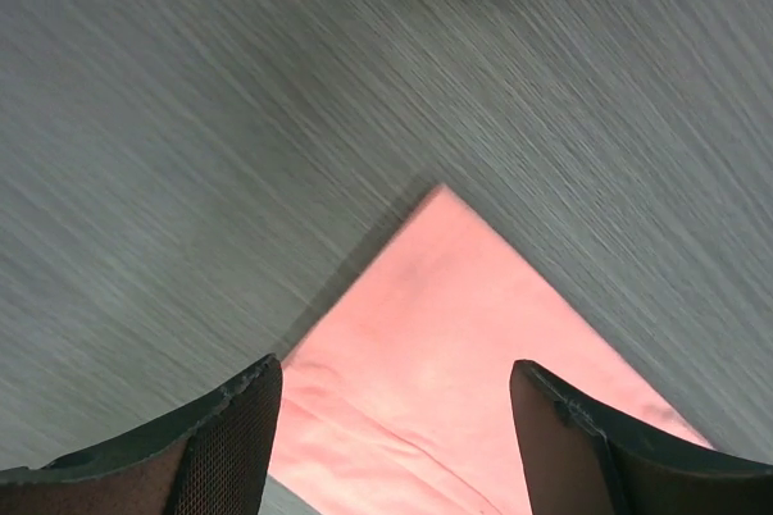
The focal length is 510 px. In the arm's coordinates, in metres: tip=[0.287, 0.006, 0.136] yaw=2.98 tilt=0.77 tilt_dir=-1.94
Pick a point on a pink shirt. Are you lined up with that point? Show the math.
Pink shirt: at (449, 384)
Where the gripper would land if lowered straight down: (357, 316)
Offset right in the picture ~ 0.050 m
Offset up in the picture ~ -0.040 m
Picture right, in the arm's axes = (cos(yaw), sin(yaw)) = (cos(2.98), sin(2.98)) = (-0.987, 0.161)
Picture up, in the arm's axes = (-sin(yaw), cos(yaw)) = (-0.161, -0.987)
Move = offset right * picture right + offset up * picture up = 0.050 * (-0.987, 0.161) + (-0.040) * (-0.161, -0.987) = (-0.043, 0.048) m
New position = tip + move = (0.287, 0.006) + (-0.043, 0.048) = (0.244, 0.054) m
Distance to move = sqrt((-0.043)**2 + 0.048**2) = 0.064 m
Lined up (within 0.02 m)? 0.064 >= 0.02, so no
